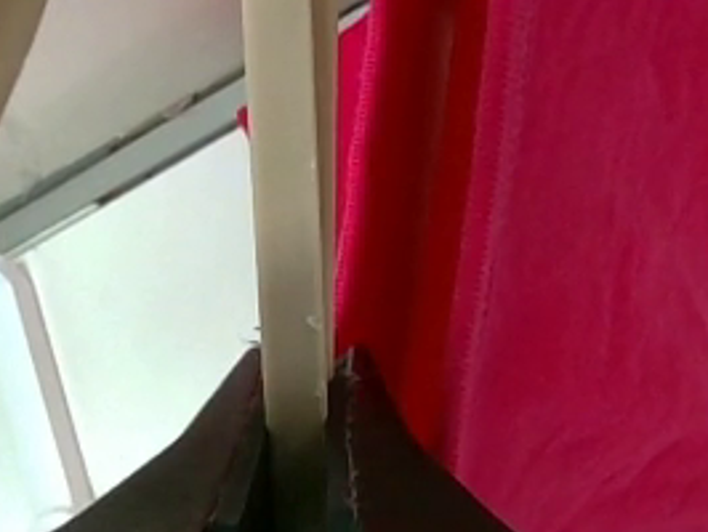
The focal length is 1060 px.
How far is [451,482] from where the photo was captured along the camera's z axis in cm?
9.4

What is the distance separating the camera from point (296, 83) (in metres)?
0.105

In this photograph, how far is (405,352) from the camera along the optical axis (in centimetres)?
14.7

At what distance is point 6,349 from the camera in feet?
2.046

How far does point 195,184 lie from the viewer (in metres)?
0.595

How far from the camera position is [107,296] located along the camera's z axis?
2.022 feet

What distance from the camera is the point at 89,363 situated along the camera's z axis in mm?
617

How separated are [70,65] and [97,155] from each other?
0.301 feet

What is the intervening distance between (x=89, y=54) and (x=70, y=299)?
15.7 cm

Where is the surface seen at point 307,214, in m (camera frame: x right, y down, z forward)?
(-0.005, -0.005, 0.109)

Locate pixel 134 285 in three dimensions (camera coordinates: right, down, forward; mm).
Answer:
(-127, 11, 608)

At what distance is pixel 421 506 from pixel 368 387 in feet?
0.117

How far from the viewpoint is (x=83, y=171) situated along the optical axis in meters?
0.640

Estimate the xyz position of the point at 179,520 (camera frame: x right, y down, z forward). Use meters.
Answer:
(-0.014, 0.021, 0.086)

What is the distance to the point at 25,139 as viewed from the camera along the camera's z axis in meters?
0.611
